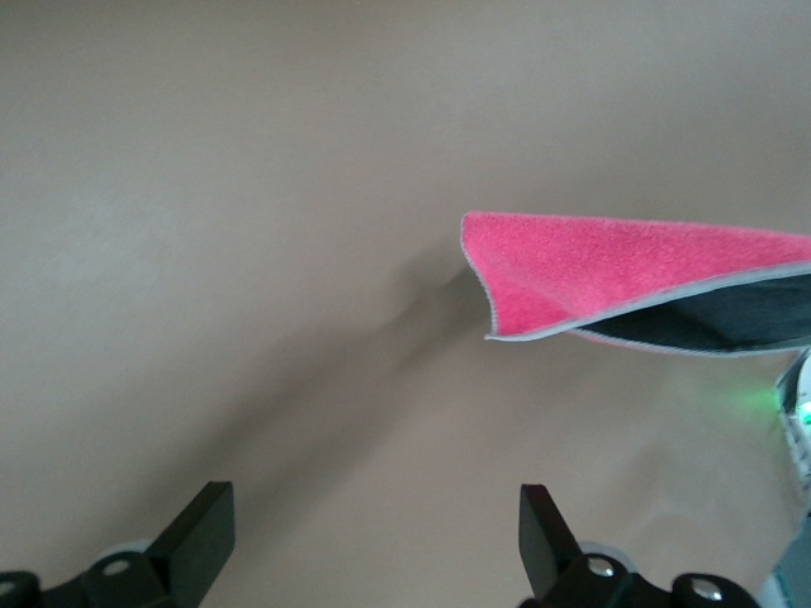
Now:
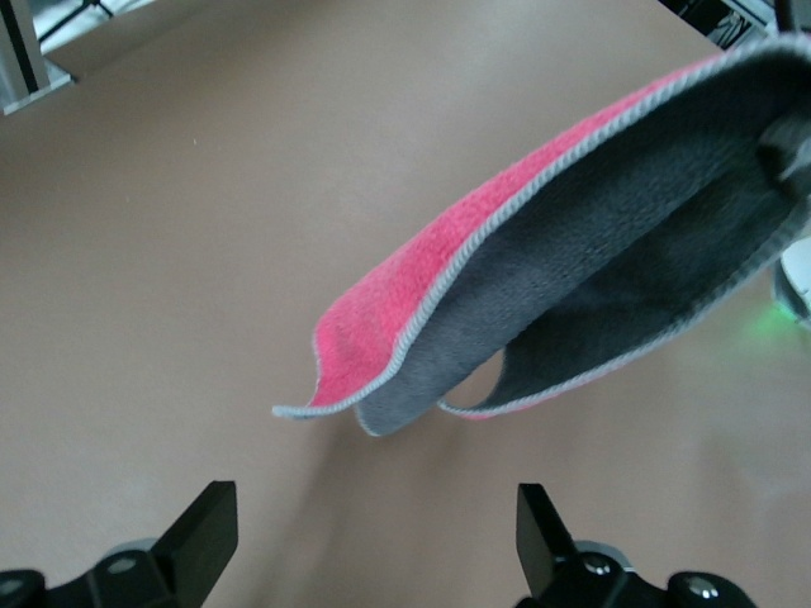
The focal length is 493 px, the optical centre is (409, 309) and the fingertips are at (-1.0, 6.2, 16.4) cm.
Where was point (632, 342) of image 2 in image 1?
[686, 346]
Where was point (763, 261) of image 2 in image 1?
[794, 346]
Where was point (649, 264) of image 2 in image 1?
[731, 310]
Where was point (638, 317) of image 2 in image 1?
[700, 335]
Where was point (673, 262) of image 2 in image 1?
[745, 318]
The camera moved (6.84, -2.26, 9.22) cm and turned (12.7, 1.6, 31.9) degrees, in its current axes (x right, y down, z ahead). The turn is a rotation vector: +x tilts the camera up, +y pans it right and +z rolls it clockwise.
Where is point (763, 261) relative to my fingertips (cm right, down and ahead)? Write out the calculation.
In image 1: (794, 346)
Lens distortion: small, but the parallax is too slight for a reliable depth
Estimated depth ≈ 18.0 cm
Right of the camera ≈ 13.1 cm
Down from the camera ≈ -1.8 cm
Offset = (right, down, depth) - fingertips = (13.1, -1.8, 18.0) - (-1.0, 6.2, 16.4) = (14.1, -8.0, 1.6) cm
Between the fingers? no
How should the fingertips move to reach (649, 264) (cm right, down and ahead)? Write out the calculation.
In image 1: (731, 310)
Lens distortion: too large to triangulate
Estimated depth ≈ 21.2 cm
Right of the camera = (x - centre x) · depth / focal length = (649 - 409) · 21.2 / 493 = 10.3 cm
Down from the camera = (y - centre y) · depth / focal length = (264 - 309) · 21.2 / 493 = -1.9 cm
Offset = (right, down, depth) - fingertips = (10.3, -1.9, 21.2) - (-1.0, 6.2, 16.4) = (11.3, -8.1, 4.8) cm
Between the fingers? no
